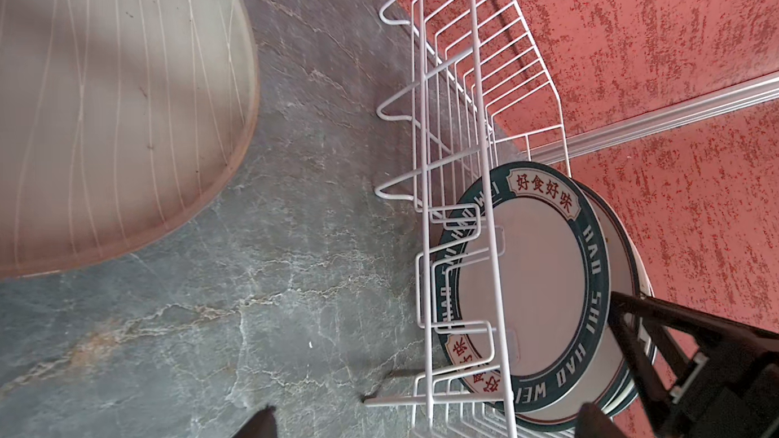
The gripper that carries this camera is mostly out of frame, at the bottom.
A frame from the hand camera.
the plate seen at (x=553, y=262) side-to-side offset from the jaws (millimetres)	right: 94
gripper advance needed to reach the plate seen at (x=553, y=262) (millimetres)	173
